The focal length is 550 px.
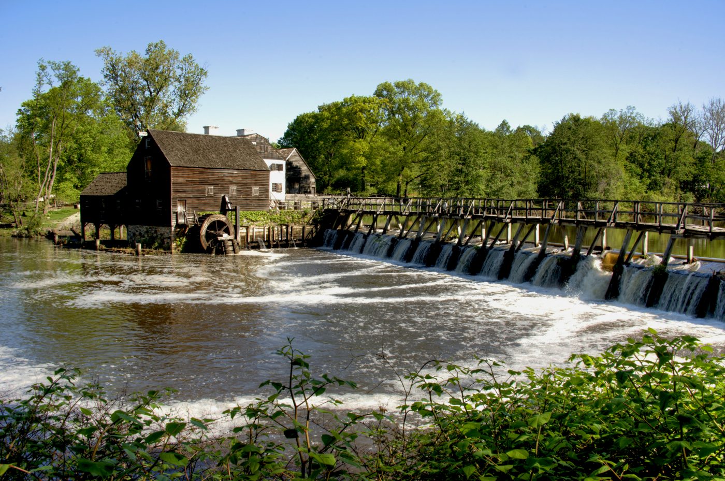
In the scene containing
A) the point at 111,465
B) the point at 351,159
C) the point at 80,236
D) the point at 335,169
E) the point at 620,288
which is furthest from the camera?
the point at 335,169

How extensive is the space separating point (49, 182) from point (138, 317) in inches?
1807

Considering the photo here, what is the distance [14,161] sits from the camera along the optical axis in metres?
54.8

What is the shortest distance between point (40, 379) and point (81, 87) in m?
45.5

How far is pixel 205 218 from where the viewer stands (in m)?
37.6

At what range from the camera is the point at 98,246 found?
1505 inches

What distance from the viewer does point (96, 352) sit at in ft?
48.3

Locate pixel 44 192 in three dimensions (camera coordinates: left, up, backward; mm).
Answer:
(33808, 5117, -58406)

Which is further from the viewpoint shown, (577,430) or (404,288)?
(404,288)

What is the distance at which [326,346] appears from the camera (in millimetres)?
15445

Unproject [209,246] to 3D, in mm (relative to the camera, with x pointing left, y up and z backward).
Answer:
(10325, -386, -37219)

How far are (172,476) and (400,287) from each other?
21.1 m

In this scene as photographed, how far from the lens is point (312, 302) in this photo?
21.4 meters

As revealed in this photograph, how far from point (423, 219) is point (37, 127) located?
44168mm

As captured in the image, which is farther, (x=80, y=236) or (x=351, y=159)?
(x=351, y=159)

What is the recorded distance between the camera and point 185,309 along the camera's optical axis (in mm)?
20188

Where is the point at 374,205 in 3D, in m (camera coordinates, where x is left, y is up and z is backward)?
(-1.02, 2.91, -46.19)

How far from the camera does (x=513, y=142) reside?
65812mm

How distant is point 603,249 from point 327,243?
22.8 metres

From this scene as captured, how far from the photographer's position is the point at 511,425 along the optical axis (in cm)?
445

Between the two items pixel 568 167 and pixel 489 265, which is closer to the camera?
pixel 489 265

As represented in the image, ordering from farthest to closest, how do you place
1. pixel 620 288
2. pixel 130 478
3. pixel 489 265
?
pixel 489 265, pixel 620 288, pixel 130 478

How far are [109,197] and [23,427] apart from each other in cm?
4019
